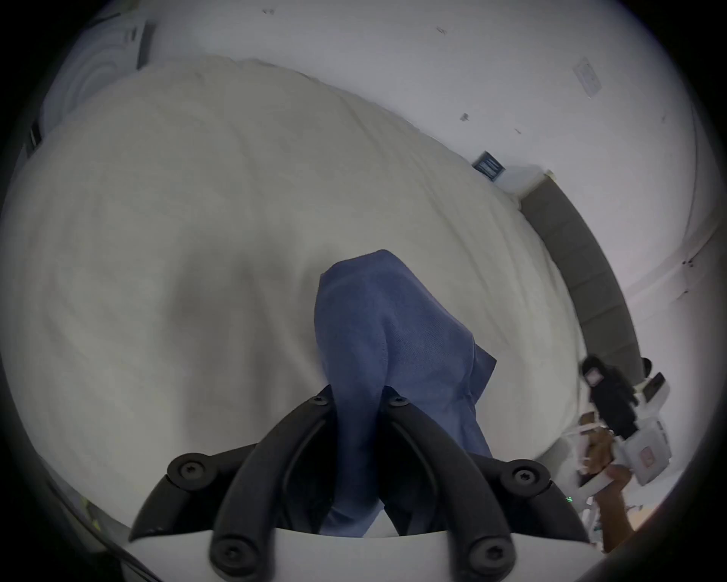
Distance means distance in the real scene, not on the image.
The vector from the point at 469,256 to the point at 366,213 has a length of 8.6 inches.
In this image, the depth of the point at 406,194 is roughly 13.7 inches.
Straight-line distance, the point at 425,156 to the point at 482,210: 9.0 inches.
